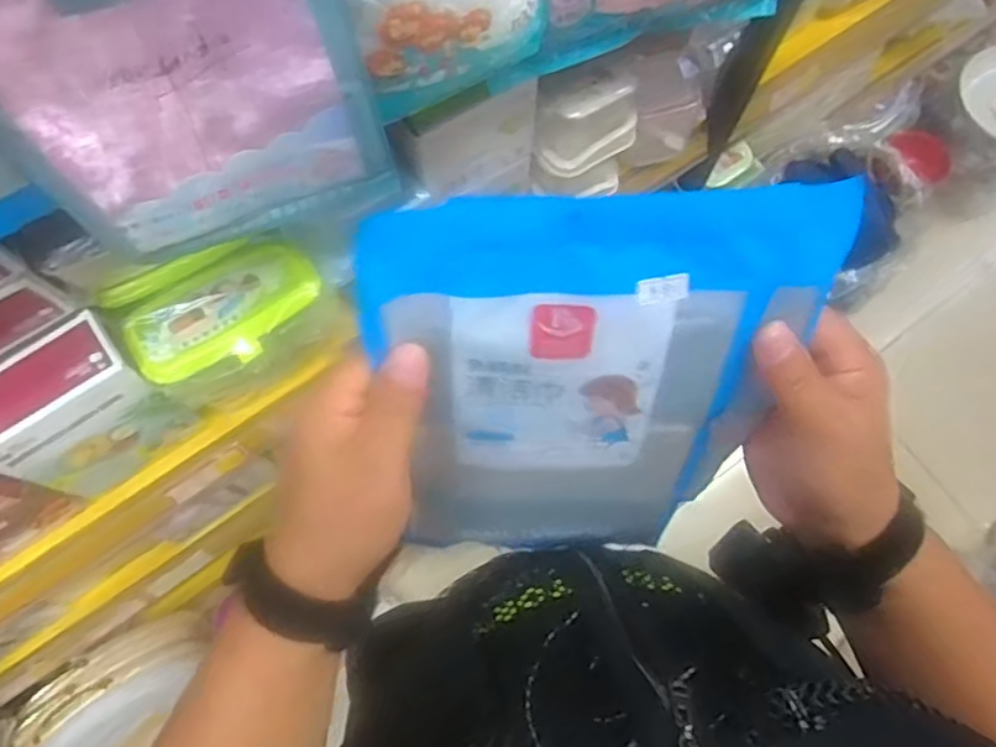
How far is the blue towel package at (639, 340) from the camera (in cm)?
36.2
